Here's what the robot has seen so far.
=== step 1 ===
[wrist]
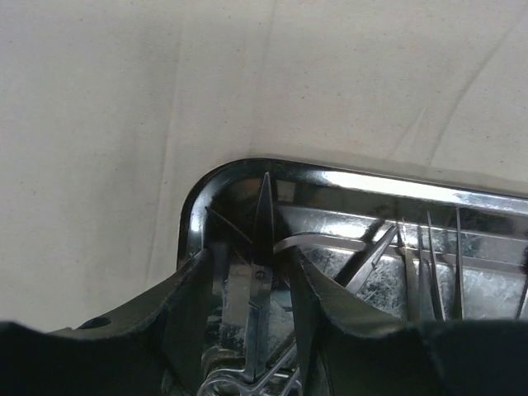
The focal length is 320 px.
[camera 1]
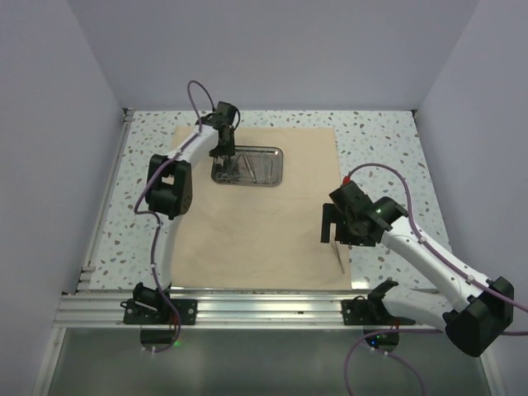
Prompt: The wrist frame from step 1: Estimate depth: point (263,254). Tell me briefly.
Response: Roughly 0.151 m.

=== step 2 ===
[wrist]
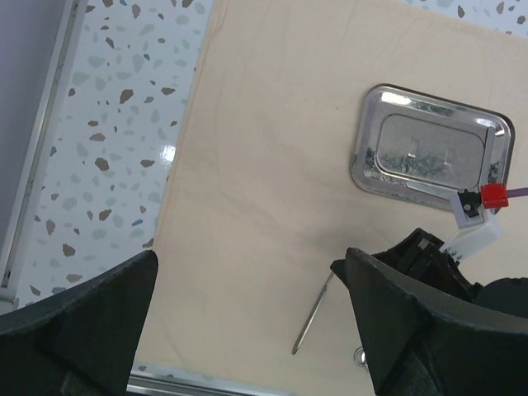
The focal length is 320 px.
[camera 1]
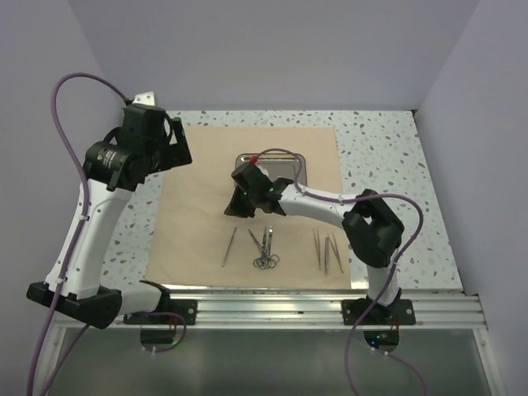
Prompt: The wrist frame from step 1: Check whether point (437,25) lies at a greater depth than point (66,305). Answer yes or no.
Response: no

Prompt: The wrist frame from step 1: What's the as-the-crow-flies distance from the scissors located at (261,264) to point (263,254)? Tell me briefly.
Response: Around 0.006 m.

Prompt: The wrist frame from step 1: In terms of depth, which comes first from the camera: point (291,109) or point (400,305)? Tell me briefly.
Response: Looks like point (291,109).

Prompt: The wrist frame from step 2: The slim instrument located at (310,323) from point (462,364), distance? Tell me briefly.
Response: Around 0.426 m, point to point.

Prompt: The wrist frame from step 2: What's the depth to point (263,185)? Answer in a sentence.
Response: Point (263,185) sits about 0.462 m away.

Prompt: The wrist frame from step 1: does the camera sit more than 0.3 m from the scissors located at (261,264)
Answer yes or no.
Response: no

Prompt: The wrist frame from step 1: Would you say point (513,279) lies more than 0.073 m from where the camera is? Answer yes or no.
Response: yes

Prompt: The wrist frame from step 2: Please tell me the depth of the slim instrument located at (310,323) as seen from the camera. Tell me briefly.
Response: Roughly 0.463 m from the viewpoint.

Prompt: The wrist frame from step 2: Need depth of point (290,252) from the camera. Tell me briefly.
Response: 0.464 m, roughly.

